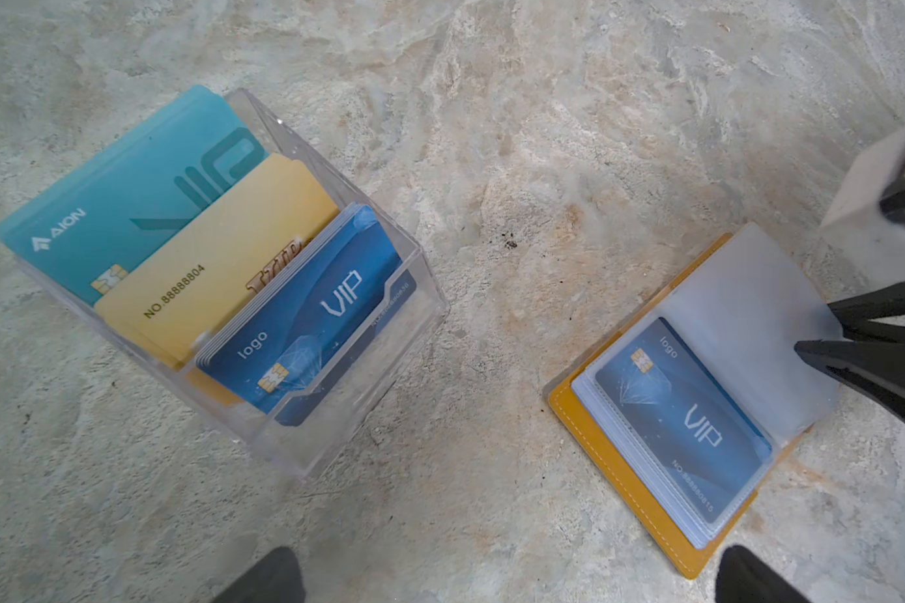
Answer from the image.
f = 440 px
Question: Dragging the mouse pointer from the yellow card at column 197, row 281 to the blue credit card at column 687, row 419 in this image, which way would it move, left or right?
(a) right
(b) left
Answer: a

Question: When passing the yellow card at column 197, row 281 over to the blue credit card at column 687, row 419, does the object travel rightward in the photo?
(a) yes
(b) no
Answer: a

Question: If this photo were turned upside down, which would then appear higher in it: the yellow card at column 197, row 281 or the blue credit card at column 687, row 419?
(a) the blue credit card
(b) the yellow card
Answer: a

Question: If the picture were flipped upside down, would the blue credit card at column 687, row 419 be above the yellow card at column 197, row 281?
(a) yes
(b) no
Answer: a

